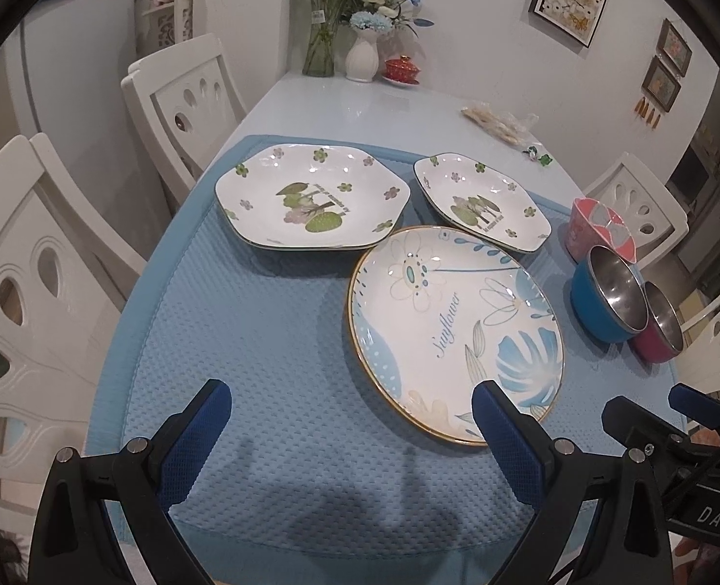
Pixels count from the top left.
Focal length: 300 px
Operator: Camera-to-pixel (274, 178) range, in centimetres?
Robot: About 31.0 centimetres
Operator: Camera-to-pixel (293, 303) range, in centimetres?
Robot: About 23.4 centimetres
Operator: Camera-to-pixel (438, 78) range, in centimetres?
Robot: About 76.7 centimetres
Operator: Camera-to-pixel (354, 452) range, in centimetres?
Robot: About 17.2 centimetres
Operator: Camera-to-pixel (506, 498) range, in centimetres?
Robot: About 16.4 centimetres
